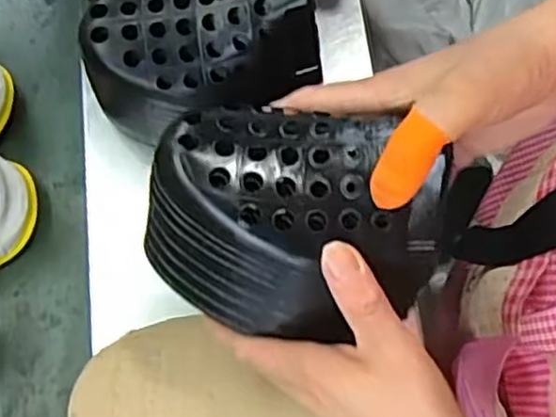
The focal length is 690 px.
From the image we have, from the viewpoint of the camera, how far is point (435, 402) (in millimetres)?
308

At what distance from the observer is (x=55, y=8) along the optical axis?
0.60 m

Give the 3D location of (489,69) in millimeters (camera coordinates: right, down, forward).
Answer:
(91, -60, 296)

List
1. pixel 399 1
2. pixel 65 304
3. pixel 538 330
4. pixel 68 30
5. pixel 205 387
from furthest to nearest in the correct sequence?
pixel 399 1, pixel 68 30, pixel 65 304, pixel 205 387, pixel 538 330

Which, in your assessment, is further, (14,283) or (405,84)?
(14,283)

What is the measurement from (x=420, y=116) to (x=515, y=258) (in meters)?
0.18

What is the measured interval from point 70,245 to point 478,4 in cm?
63.9

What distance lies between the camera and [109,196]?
1.02 meters

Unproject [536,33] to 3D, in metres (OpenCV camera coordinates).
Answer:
(0.117, -0.079, 0.310)

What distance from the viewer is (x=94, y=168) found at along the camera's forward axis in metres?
1.02

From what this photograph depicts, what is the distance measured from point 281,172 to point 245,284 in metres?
0.06

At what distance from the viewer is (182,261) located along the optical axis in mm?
349

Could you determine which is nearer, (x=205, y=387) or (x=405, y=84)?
(x=405, y=84)

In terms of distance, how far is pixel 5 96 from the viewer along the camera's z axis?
1.769 ft

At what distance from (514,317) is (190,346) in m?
0.20

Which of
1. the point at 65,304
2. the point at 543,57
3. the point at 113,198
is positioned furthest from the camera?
the point at 113,198

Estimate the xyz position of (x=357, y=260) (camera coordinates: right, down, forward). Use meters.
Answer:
(0.036, 0.023, 0.316)

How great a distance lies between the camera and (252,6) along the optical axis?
0.42 m

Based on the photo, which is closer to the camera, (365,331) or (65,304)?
(365,331)

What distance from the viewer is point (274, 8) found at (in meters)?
0.42

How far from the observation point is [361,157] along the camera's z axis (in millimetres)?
320

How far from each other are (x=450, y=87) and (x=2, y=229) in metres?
0.35

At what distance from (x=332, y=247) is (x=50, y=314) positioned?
0.971ft
